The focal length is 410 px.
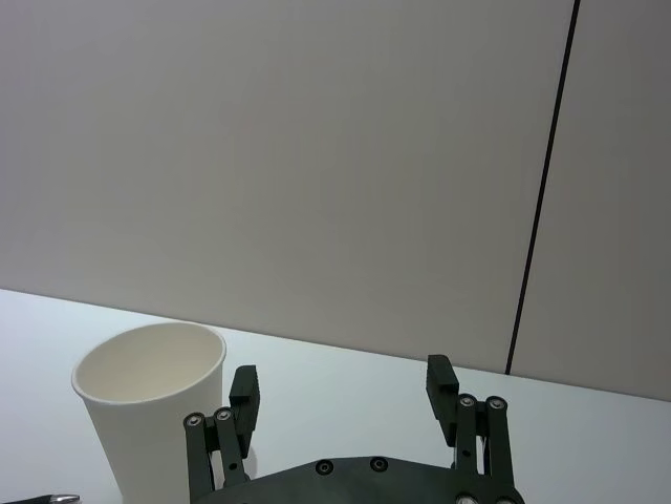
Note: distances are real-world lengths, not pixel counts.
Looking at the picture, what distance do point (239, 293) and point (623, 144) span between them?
0.404 meters

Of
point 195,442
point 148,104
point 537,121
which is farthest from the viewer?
point 148,104

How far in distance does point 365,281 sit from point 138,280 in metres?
0.292

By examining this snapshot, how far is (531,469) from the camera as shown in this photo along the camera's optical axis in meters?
0.313

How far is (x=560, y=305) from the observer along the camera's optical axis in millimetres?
395

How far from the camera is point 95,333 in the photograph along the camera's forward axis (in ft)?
1.583

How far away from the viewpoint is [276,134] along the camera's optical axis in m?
0.409

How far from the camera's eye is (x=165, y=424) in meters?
0.229

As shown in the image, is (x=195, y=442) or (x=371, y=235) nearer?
(x=195, y=442)

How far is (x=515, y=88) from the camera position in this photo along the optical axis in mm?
340

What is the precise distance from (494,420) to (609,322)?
0.330 metres

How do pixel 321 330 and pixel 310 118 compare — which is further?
pixel 321 330

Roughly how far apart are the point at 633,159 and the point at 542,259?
109 mm

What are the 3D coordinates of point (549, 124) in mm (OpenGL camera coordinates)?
(181, 107, -342)

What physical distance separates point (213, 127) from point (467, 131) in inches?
9.81

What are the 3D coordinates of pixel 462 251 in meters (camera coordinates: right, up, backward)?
(0.127, 0.001, -0.403)

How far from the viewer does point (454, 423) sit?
0.140 m

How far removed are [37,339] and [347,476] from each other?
1.623ft

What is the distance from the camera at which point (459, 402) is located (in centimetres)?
14.0

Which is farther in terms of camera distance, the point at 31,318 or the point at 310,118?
the point at 31,318

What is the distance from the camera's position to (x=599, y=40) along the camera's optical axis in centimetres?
31.2

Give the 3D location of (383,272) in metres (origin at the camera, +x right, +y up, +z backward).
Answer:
(0.053, -0.021, -0.433)

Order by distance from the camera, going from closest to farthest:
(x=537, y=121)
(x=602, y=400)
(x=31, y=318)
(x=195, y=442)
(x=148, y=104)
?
(x=195, y=442), (x=537, y=121), (x=602, y=400), (x=148, y=104), (x=31, y=318)
